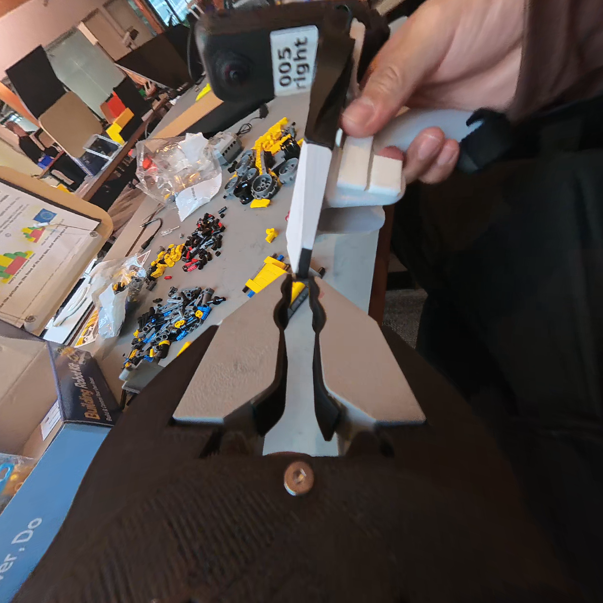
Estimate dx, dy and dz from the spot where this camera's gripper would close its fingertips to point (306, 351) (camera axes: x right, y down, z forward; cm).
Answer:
(0.4, 5.4, 4.6)

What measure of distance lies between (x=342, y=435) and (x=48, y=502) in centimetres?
31.4

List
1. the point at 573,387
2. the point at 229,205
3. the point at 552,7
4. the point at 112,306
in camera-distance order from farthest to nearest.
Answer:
the point at 229,205 → the point at 112,306 → the point at 573,387 → the point at 552,7

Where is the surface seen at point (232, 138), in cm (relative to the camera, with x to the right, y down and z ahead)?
(-13.3, -31.6, 48.9)

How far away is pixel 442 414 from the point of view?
65mm

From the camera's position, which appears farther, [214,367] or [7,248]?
[7,248]

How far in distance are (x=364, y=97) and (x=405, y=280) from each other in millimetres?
858

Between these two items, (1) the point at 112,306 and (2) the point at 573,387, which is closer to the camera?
(2) the point at 573,387

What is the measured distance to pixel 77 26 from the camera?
16.171 feet

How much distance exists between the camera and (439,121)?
15.6 centimetres

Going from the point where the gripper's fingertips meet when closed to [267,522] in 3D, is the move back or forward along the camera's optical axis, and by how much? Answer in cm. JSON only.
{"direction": "back", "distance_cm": 10.8}

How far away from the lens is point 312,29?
16.1 centimetres

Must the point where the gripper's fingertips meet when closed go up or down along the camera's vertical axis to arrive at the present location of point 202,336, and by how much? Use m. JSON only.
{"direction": "down", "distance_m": 0.028}

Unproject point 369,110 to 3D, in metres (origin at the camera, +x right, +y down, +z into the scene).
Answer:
(0.034, -0.096, 0.128)

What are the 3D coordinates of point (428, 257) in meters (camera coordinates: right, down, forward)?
(0.168, -0.058, 0.336)

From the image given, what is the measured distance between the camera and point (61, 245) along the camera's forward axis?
0.489 m

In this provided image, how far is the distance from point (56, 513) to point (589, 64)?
0.509 meters

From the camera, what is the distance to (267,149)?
0.418 m

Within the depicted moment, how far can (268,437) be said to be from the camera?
180 mm

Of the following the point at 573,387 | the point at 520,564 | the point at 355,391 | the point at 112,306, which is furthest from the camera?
the point at 112,306

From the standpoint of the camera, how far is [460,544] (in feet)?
0.137

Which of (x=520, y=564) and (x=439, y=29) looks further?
(x=439, y=29)

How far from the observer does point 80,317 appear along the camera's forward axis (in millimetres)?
532

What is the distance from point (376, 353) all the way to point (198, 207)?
19.28 inches

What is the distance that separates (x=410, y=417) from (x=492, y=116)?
19.0 centimetres

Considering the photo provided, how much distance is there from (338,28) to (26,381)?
0.541 m

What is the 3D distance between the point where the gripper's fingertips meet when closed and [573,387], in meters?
0.215
